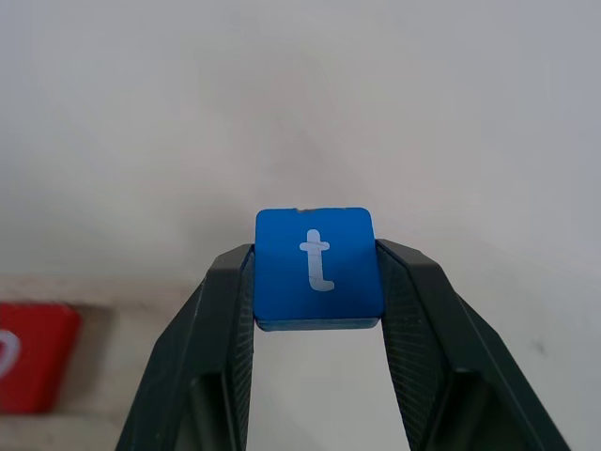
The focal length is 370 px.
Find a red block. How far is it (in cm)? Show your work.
Position in the image: (38, 333)
Opposite edges: (40, 304), (40, 412)
Size in the image = 412 - 304 = 108 px
True size ≈ 3.1 cm
Depth = focal length · true size / size in the image = 370 · 3.1 / 108 = 10.6 cm
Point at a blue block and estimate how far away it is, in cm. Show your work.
Position in the image: (315, 260)
Opposite edges: (316, 210), (319, 328)
Size in the image = √((319 - 316)² + (328 - 210)²) = 118 px
True size ≈ 3.2 cm
Depth = focal length · true size / size in the image = 370 · 3.2 / 118 = 10.0 cm
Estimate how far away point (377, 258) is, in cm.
9.5
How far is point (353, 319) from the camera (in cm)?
8.8
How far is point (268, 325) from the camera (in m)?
0.091
